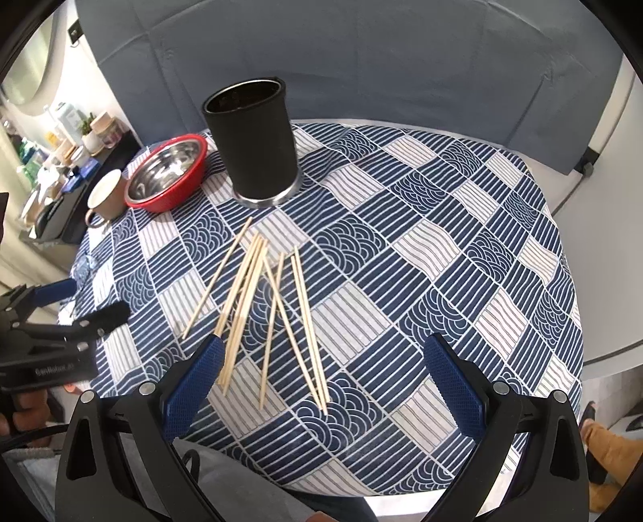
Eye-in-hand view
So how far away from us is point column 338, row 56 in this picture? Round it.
About 31 centimetres
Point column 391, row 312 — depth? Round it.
About 28 centimetres
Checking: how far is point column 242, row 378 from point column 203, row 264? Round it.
About 17 centimetres
